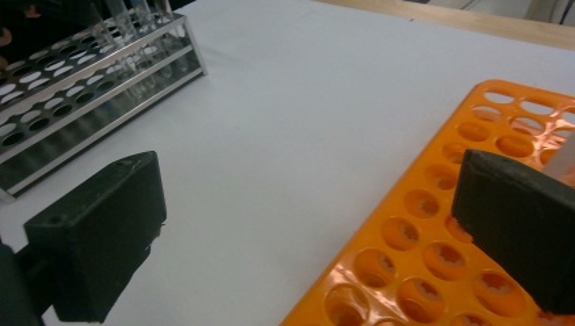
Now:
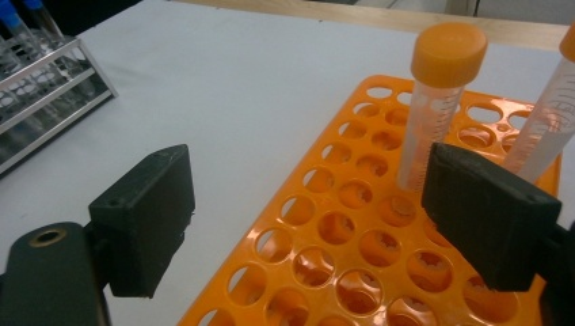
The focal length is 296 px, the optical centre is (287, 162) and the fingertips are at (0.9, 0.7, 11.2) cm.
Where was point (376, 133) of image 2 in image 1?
[500, 138]
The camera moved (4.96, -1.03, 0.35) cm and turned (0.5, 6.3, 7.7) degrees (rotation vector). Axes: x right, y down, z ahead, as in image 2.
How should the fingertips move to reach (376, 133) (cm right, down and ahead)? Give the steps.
Match in image 1: (500, 138)
Lens distortion: small
Without the rotation = (500, 138) rotated by (-0.5, -6.3, -7.7) degrees = (449, 118)
Disparity in x = 449 - 376 = 73 px
Pixels from centre = 449 - 287 = 162 px
Depth = (focal length * move right - pixels from centre * move ahead) / disparity = (296 * 4.96 - 162 * 0.35) / 73 = (1468.16 - 56.7) / 73 = 1411.46 / 73 = 19.3 cm
Right of the camera = (x - centre x) * depth / focal length = (376 - 287) * 19.3 / 296 = 5.8 cm
Down from the camera = (y - centre y) * depth / focal length = (133 - 162) * 19.3 / 296 = -1.9 cm
From the fingertips = (right, down, depth) - fingertips = (5.8, -1.9, 19.3) - (0.9, 0.7, 11.2) = (4.9, -2.6, 8.1) cm
Would the fingertips close on that exact spot? no
